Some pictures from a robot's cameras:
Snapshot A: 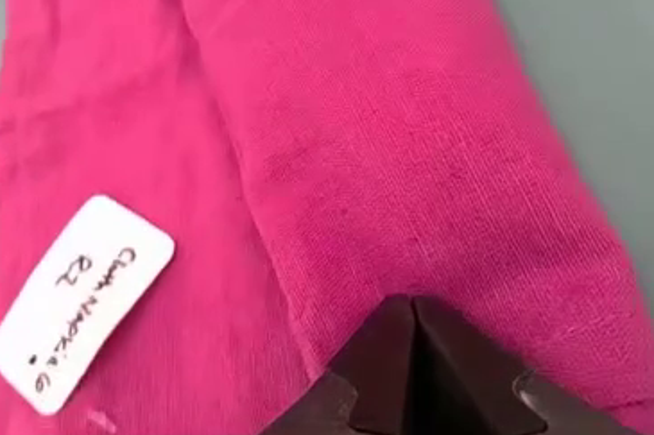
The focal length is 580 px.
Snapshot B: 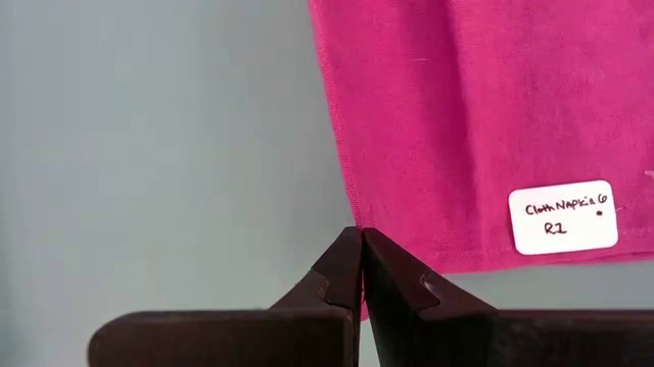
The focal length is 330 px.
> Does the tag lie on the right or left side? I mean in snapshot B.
Right.
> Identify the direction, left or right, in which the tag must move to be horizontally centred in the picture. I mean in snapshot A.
Right.
